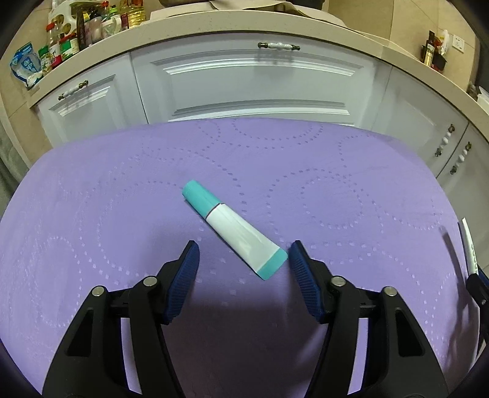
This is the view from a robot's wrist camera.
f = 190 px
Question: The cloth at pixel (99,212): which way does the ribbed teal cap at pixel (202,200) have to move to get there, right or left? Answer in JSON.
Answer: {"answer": "left"}

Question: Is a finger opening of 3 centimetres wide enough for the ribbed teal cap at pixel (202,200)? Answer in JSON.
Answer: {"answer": true}

